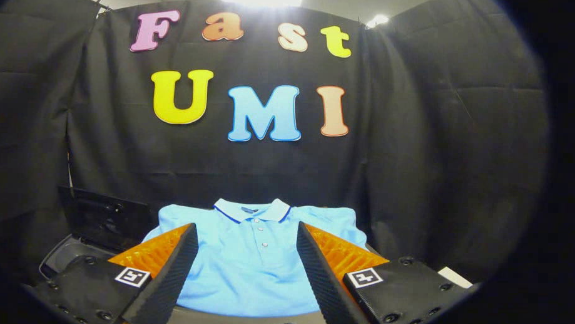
camera-to-light blue polo shirt at (x=248, y=257) distance: 0.266 m.
range to the surface at (x=174, y=141): 0.891 m.
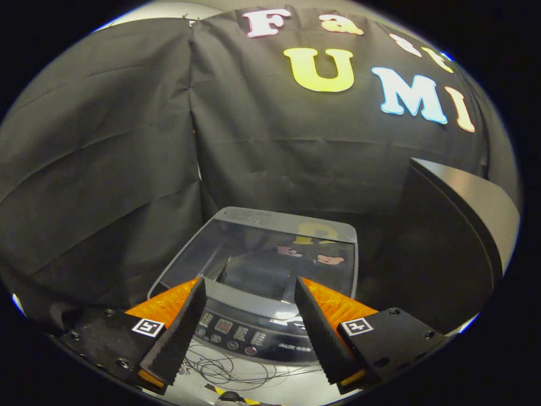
camera-to-lid at (x=260, y=248) distance: 0.416 m.
range to the surface at (x=295, y=86): 0.674 m.
